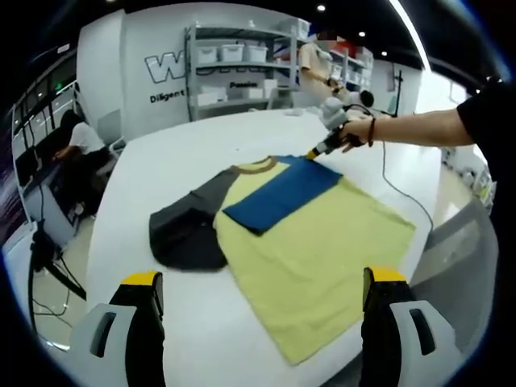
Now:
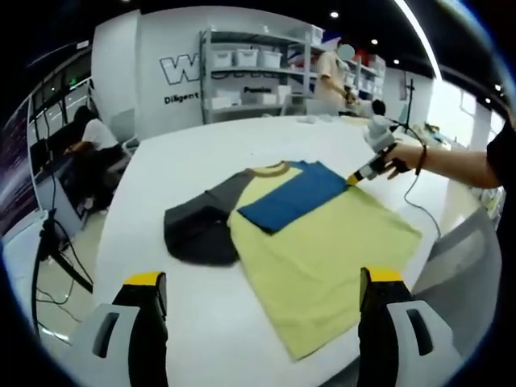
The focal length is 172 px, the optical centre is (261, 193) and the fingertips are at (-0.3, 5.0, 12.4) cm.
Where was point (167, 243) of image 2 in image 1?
[153, 249]
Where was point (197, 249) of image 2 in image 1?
[184, 254]
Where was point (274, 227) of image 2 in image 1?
[262, 227]
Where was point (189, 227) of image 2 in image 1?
[174, 231]
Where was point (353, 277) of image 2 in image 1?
[348, 276]
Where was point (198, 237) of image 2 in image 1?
[185, 241]
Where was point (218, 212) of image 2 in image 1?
[204, 214]
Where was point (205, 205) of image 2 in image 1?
[191, 206]
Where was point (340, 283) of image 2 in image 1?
[336, 283]
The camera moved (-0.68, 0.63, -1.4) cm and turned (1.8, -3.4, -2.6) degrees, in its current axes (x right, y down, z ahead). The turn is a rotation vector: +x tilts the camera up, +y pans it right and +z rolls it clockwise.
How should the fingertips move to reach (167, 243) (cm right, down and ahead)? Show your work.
In image 1: (153, 249)
Lens distortion: too large to triangulate
Depth by eye ≈ 25.4 cm
Right of the camera ≈ -16.2 cm
Down from the camera ≈ 8.7 cm
Offset = (right, down, depth) - fingertips = (-16.2, 8.7, 25.4) - (-0.3, 5.0, 12.4) = (-15.9, 3.7, 13.0) cm
Would closing now pinch that exact spot? no
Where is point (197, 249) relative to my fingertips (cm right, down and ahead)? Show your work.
In image 1: (184, 254)
Lens distortion: too large to triangulate
Depth by eye ≈ 25.5 cm
Right of the camera ≈ -10.4 cm
Down from the camera ≈ 9.1 cm
Offset = (right, down, depth) - fingertips = (-10.4, 9.1, 25.5) - (-0.3, 5.0, 12.4) = (-10.1, 4.1, 13.1) cm
Would closing now pinch that exact spot? no
